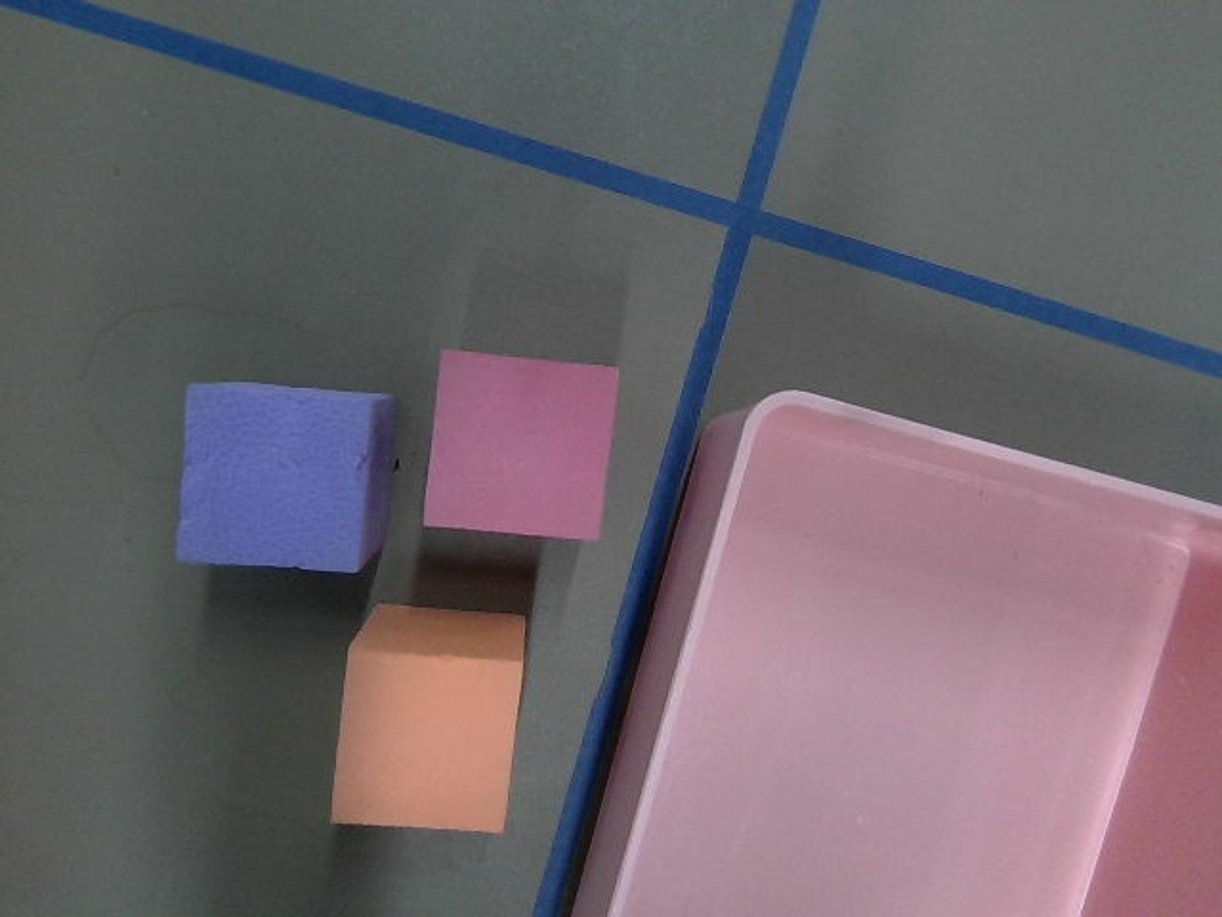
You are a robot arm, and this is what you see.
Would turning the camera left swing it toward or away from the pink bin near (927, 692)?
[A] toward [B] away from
[B]
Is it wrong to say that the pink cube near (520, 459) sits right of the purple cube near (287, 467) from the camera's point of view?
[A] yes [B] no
[B]
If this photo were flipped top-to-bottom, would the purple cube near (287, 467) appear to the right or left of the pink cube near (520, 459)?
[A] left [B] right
[A]
